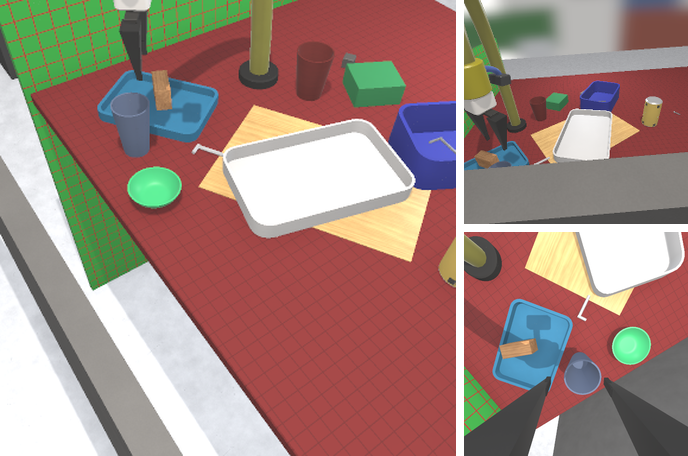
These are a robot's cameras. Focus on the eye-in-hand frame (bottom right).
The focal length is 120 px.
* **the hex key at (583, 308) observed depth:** 30 centimetres
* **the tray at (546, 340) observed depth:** 32 centimetres
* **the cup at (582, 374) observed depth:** 30 centimetres
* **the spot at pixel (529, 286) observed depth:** 30 centimetres
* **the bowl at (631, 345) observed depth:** 33 centimetres
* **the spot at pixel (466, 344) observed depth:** 32 centimetres
